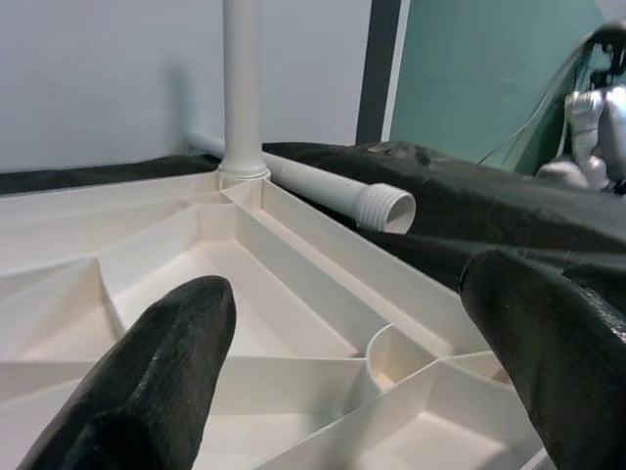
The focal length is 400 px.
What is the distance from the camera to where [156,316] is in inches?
2.84

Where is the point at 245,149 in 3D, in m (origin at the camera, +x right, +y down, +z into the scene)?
(-0.077, -0.092, 0.427)

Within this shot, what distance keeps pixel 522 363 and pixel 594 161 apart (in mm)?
1084

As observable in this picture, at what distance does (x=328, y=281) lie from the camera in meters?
0.27

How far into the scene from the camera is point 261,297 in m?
0.29

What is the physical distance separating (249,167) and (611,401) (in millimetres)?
403

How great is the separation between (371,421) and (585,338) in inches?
5.44

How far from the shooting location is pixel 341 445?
6.77 inches

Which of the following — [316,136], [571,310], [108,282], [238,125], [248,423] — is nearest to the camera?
[571,310]

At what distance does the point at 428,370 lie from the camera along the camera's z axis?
0.20 meters

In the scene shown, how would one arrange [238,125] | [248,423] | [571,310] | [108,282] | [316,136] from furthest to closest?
[316,136]
[238,125]
[108,282]
[248,423]
[571,310]

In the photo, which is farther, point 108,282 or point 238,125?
point 238,125

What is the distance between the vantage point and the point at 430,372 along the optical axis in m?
0.20

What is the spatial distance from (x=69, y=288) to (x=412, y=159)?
1.901ft

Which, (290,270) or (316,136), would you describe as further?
(316,136)

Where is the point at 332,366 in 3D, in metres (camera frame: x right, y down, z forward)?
(0.008, 0.068, 0.205)

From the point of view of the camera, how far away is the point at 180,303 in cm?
7.6

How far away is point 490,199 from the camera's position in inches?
18.33

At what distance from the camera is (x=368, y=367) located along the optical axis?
0.666 ft

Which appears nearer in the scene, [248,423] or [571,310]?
[571,310]

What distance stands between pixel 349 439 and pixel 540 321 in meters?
0.13

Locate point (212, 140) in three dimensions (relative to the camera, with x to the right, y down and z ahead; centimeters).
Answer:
(-15.7, -14.2, 59.8)

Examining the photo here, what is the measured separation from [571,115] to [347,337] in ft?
3.23
